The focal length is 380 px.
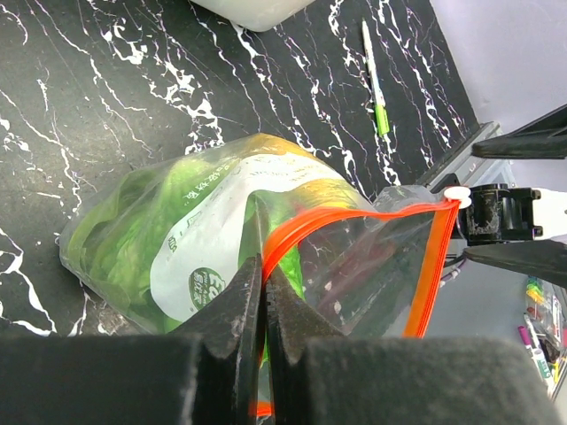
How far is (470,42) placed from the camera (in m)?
0.693

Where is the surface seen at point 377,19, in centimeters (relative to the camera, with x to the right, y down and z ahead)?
(14.1, -28.9, 58.1)

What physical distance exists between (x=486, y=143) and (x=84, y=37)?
346mm

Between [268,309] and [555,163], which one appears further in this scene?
[555,163]

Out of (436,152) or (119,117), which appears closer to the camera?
(119,117)

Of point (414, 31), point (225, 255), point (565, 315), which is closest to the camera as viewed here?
point (225, 255)

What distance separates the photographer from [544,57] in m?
0.634

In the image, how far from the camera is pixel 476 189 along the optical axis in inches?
19.72

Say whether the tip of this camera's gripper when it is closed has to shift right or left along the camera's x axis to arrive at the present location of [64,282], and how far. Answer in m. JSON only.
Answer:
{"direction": "left", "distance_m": 0.181}

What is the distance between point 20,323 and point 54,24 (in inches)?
10.21

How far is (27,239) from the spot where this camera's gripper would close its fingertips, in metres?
0.257

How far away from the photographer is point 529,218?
471mm

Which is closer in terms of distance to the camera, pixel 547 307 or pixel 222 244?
pixel 222 244

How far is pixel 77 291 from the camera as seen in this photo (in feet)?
1.065

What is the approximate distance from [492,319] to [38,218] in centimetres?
73.0

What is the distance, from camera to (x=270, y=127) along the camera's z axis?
1.492 feet

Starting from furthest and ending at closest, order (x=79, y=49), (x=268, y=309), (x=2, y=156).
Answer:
(x=79, y=49) > (x=2, y=156) > (x=268, y=309)

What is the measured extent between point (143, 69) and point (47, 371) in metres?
0.392

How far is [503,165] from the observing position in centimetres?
75.4

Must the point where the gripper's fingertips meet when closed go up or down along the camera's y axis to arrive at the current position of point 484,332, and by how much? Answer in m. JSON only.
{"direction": "down", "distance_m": 0.194}

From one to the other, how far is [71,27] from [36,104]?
0.081 m

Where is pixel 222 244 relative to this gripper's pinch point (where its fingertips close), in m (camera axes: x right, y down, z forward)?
(-0.020, -0.005, 0.030)

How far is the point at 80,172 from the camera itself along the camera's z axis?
0.333 metres

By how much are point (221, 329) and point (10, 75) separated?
0.343m

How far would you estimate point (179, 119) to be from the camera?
0.390m

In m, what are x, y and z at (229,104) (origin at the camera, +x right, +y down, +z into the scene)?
(-0.060, -0.121, 0.425)

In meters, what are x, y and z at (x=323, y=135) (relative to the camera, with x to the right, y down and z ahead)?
(0.052, -0.101, 0.502)
